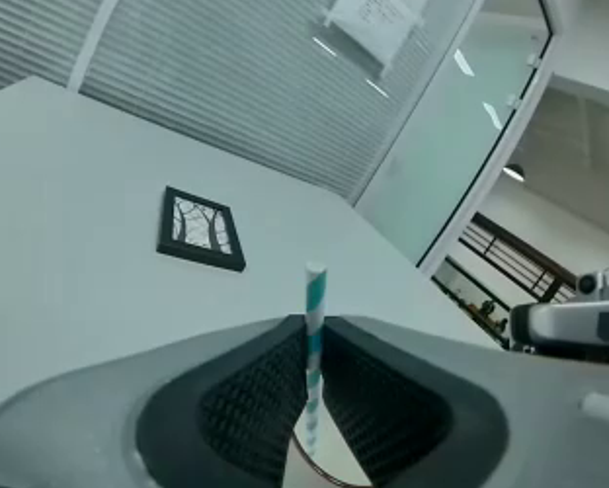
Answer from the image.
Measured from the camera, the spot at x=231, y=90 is 29.6 in away.
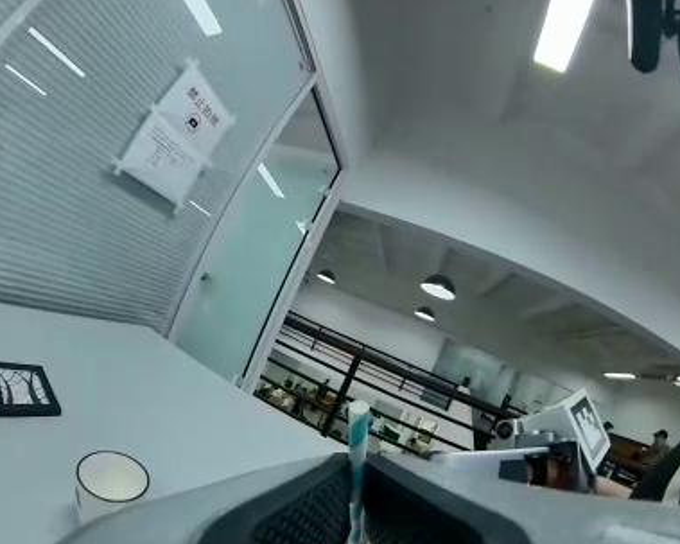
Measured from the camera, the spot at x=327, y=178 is 89.4 in away.
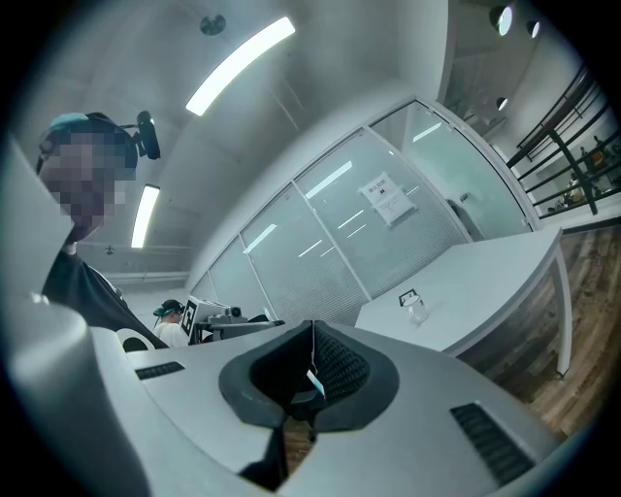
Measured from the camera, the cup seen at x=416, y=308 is 18.7 in away.
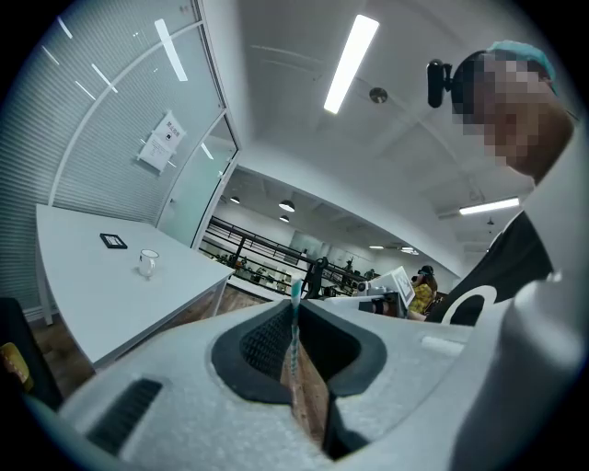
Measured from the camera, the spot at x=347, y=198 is 101.3 in away.
